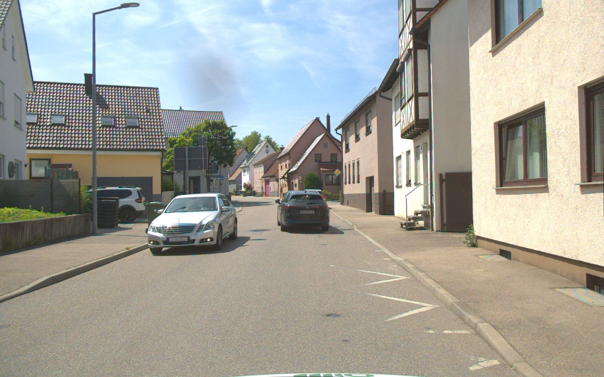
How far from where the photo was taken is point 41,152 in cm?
3015

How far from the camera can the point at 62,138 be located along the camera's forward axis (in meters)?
31.4

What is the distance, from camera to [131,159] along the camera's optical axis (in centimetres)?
3280

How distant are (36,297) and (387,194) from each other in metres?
22.9

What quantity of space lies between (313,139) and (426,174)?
174ft

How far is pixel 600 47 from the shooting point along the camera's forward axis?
6.70 metres

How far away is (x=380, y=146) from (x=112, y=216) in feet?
49.9

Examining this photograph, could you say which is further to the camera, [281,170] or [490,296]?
[281,170]

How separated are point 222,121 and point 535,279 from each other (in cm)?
4657

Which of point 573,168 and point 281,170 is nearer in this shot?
point 573,168

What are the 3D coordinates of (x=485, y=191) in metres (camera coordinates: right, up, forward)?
(4.07, -0.13, 11.57)

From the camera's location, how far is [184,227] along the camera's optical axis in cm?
1314

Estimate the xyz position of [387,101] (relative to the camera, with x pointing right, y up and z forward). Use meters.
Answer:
(4.64, 4.59, 29.20)

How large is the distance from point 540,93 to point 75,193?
49.5 feet

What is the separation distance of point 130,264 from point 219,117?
4838cm

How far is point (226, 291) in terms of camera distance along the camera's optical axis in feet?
25.3

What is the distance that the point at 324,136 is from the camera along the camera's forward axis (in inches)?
2605

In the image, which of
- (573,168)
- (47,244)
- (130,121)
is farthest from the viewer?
(130,121)

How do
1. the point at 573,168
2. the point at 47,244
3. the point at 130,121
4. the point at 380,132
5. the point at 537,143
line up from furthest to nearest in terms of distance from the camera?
the point at 130,121 → the point at 380,132 → the point at 47,244 → the point at 537,143 → the point at 573,168

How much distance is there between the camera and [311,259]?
11194mm

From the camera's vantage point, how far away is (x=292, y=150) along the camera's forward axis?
231ft

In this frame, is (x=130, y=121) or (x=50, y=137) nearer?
(x=50, y=137)

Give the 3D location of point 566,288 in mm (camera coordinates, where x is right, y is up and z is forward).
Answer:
(3606, -1369, 7056)
